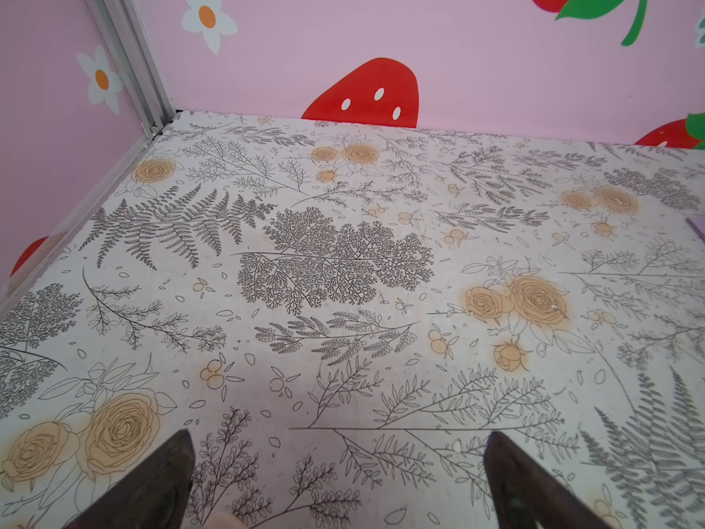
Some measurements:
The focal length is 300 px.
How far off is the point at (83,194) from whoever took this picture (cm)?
28.5 cm.
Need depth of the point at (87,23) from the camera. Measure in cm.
31.6 cm.
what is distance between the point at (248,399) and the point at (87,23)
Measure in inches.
16.3 in.
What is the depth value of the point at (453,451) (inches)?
6.1 in.
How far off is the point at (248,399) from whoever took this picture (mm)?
167 mm.
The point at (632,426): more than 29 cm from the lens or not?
No.
